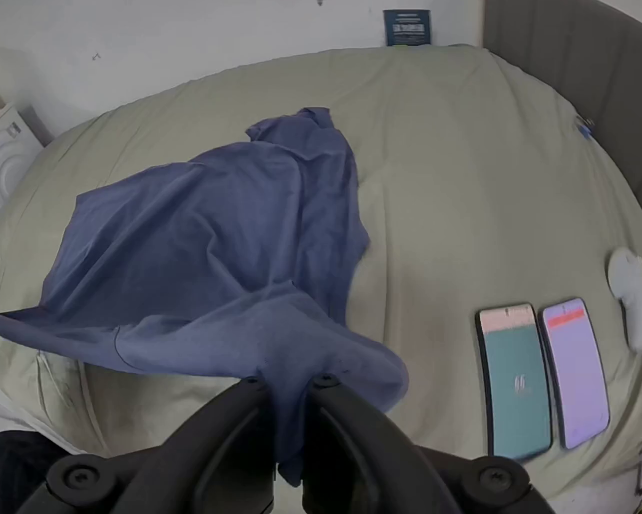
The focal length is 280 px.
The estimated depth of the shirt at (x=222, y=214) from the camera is 0.398 meters.
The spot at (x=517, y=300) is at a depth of 0.279 meters.
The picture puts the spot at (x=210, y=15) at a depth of 0.722 meters.
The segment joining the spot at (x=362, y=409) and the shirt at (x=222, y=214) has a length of 0.374 meters.
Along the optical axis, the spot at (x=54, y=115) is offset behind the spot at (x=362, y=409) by 0.851 meters.
